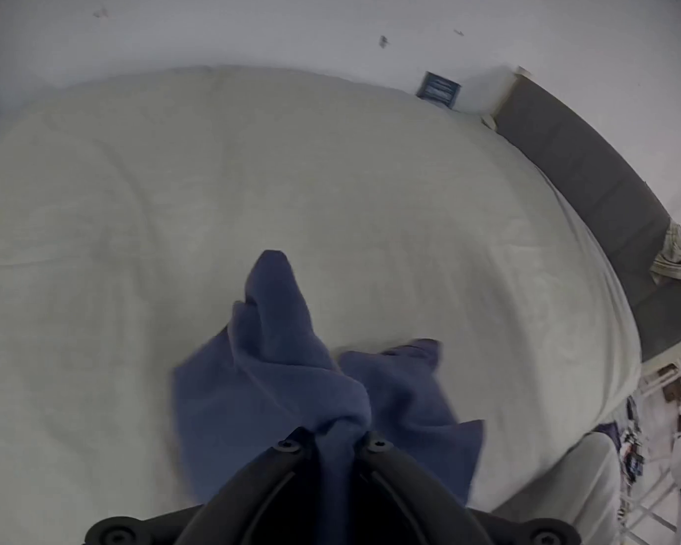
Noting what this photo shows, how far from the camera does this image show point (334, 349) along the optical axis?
0.287 meters

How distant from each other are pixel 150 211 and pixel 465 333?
0.449m

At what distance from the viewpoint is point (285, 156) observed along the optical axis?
449 mm

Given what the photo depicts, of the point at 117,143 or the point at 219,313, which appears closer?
the point at 219,313

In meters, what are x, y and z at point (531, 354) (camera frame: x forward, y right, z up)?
(0.371, 0.307, -0.122)

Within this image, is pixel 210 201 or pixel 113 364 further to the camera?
pixel 210 201

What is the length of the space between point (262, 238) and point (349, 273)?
11.6 centimetres

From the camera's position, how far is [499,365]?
0.341 meters

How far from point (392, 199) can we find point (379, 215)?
0.059m

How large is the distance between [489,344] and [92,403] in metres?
0.480

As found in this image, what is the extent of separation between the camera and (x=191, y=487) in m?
0.164

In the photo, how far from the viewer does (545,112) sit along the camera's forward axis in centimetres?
78.9

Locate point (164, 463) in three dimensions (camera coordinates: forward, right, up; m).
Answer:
(0.171, -0.152, -0.160)

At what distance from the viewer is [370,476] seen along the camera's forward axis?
7.0 cm

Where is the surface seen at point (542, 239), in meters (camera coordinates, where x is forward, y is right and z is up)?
(0.575, 0.491, 0.094)

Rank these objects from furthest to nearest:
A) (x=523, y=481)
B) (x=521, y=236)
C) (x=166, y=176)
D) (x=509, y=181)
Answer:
(x=509, y=181) → (x=521, y=236) → (x=166, y=176) → (x=523, y=481)

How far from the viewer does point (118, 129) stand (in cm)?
39.5

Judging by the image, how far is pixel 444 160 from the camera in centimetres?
62.6

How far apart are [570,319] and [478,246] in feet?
0.882

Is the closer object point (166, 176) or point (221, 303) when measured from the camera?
point (221, 303)

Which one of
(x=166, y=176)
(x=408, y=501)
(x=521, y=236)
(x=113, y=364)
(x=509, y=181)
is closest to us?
(x=408, y=501)

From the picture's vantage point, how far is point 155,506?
5.72 inches

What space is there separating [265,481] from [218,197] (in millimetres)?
362
